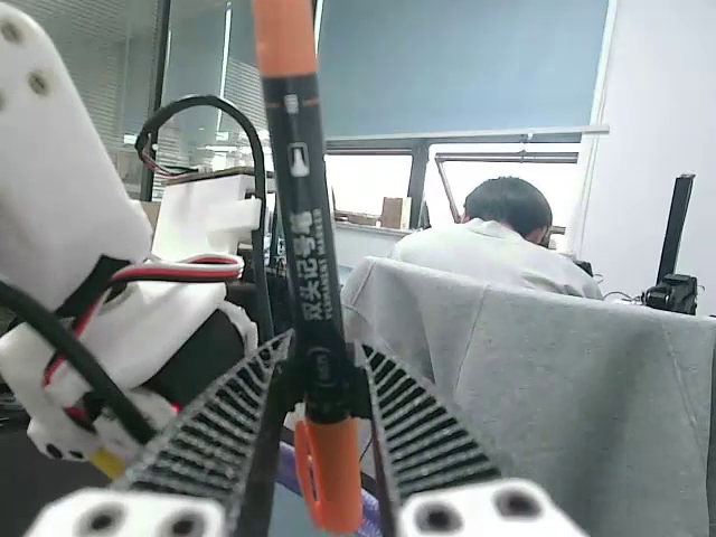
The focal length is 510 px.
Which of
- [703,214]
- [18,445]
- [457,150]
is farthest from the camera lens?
[457,150]

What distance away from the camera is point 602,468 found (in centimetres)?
56.4

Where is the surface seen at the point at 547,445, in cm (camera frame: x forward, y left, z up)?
(58.8, -22.6, -21.3)

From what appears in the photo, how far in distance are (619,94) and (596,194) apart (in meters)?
0.40

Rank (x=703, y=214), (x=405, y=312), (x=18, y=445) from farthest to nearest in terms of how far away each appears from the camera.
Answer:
(x=703, y=214) > (x=405, y=312) > (x=18, y=445)

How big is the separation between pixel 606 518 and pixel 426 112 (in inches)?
88.43

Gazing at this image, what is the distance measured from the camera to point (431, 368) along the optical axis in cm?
68.7

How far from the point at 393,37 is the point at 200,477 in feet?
9.50

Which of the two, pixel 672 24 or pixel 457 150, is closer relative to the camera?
pixel 672 24

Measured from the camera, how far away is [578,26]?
6.905 ft

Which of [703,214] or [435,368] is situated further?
[703,214]

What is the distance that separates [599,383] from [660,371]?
0.06m

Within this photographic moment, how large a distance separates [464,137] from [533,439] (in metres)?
2.03

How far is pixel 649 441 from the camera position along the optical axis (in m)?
0.55

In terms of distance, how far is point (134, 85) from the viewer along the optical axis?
2694 millimetres

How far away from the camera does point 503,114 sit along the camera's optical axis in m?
2.30

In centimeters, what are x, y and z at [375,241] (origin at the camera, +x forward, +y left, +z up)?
(259.3, -11.9, 10.5)

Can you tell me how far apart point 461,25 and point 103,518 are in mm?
2708

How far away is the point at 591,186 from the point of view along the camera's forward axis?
2.06 metres

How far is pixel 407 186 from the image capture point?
2.58 meters

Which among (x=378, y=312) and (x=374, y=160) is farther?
(x=374, y=160)

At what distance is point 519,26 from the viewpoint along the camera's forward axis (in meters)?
2.27

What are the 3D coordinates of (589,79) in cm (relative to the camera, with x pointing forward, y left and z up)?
(207.3, -96.4, 73.8)
